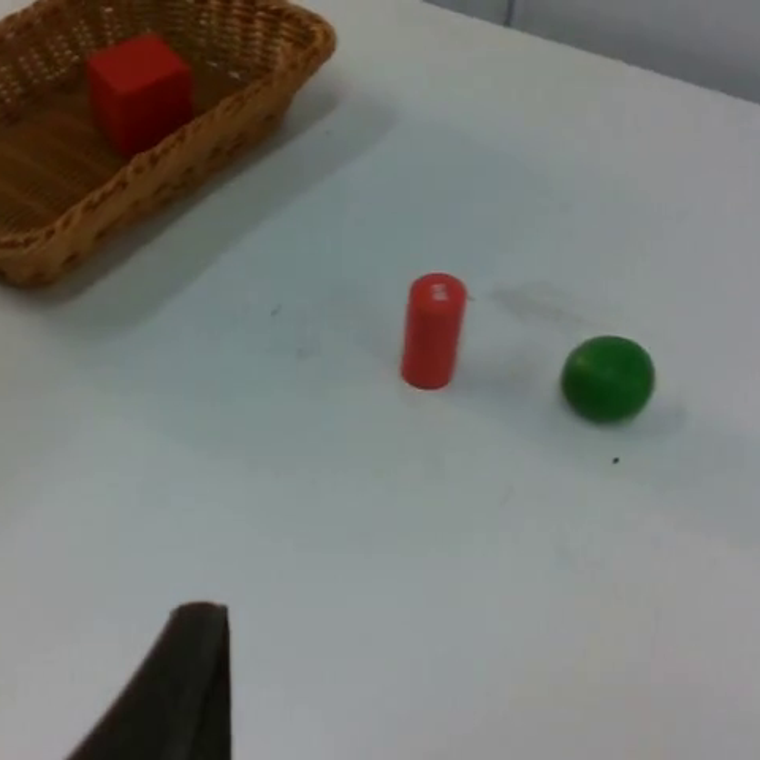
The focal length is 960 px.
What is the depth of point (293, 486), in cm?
47.5
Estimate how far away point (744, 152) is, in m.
0.637
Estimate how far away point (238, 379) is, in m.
0.523
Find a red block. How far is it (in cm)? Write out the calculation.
Location: (141, 83)
Opposite edges: (93, 111), (190, 75)
Apparent size = √((190 − 93)² + (111 − 75)²) = 103 px
Physical size ≈ 6.9 cm
Depth = focal length × physical size / apparent size = 960 × 6.9 / 103 = 64.3 cm
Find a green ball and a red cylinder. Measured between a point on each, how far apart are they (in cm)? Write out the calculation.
Green ball: pixel (607, 380), depth ≈ 47.4 cm
Red cylinder: pixel (437, 296), depth ≈ 47.2 cm
Difference in the image plane ≈ 9.2 cm
Depth difference = 47.4 − 47.2 = 0.2 cm
Straight-line distance = √(difference in the image plane² + depth difference²) = √(9.2² + 0.2²) = 9.2 cm
